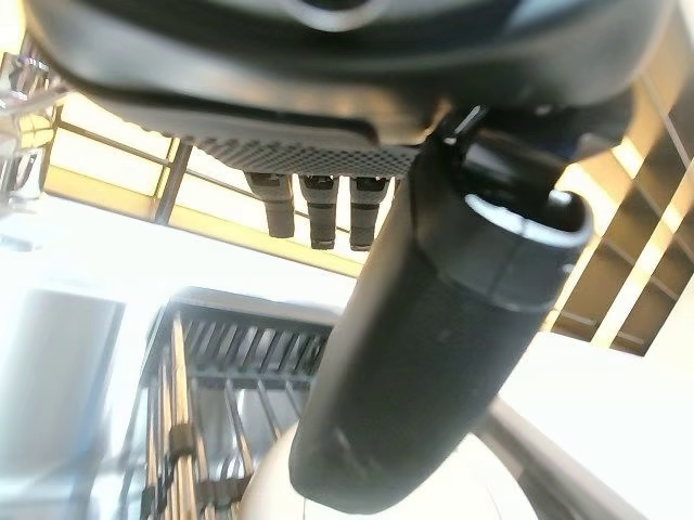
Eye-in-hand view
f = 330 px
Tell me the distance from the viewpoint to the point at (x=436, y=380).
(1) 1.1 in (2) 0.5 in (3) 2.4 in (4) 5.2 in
3
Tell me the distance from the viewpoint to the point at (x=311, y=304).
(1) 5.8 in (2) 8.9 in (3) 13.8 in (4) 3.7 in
3
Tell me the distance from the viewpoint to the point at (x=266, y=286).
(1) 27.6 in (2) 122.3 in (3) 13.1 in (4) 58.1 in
3
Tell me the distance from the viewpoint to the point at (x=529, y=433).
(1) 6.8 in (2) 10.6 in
2
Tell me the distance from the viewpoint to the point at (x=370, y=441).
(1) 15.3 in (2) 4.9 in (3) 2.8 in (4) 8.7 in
3
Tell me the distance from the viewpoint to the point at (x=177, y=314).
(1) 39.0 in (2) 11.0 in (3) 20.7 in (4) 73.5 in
2
